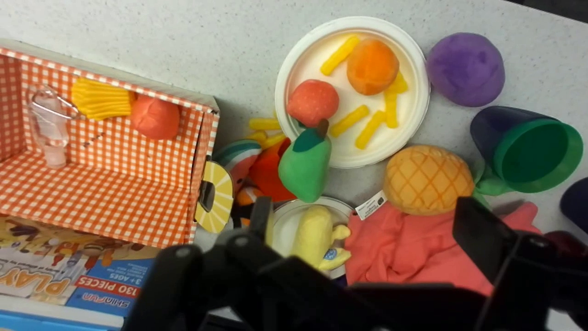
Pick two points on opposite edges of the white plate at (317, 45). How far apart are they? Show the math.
Actual size: about 17.3 cm
Edges: (292, 48), (416, 130)
Apparent size = sqrt((416 - 292)^2 + (130 - 48)^2) = 149 px
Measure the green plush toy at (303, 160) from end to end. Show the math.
Actual size: about 7.7 cm
Edges: (298, 198), (309, 128)
Apparent size = sqrt((309 - 298)^2 + (198 - 128)^2) = 71 px
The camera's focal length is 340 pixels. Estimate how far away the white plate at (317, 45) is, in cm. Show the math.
Depth = focal length * actual size / apparent size = 340 * 17.3 / 149 = 39.5 cm
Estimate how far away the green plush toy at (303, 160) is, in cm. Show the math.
Depth = focal length * actual size / apparent size = 340 * 7.7 / 71 = 36.9 cm
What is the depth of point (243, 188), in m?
0.422
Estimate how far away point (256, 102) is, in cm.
40.5
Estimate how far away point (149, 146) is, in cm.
42.1
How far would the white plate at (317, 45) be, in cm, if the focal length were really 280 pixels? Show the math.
Depth = focal length * actual size / apparent size = 280 * 17.3 / 149 = 32.5 cm
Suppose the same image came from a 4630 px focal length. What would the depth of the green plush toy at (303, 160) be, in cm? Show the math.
Depth = focal length * actual size / apparent size = 4630 * 7.7 / 71 = 502.1 cm
